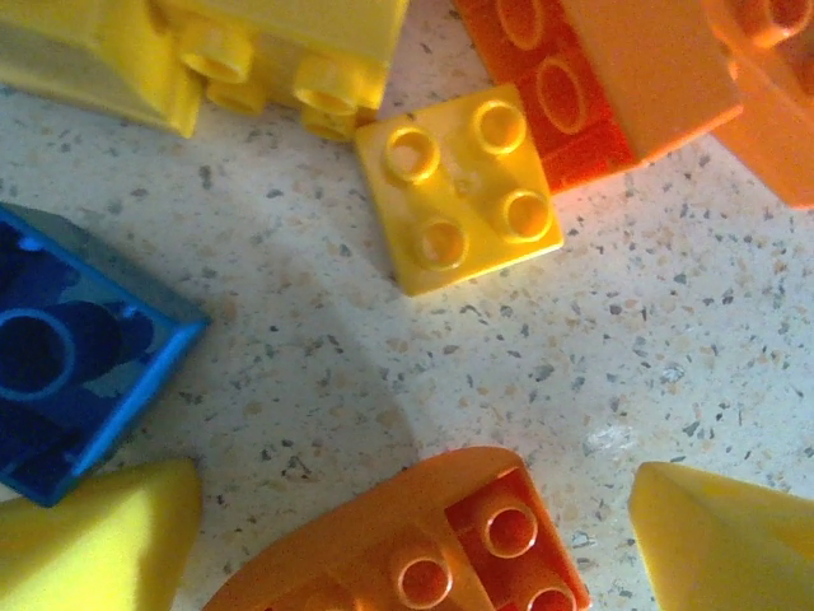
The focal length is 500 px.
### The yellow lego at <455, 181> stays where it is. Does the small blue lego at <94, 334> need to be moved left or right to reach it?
right

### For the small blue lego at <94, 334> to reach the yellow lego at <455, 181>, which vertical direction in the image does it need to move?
up

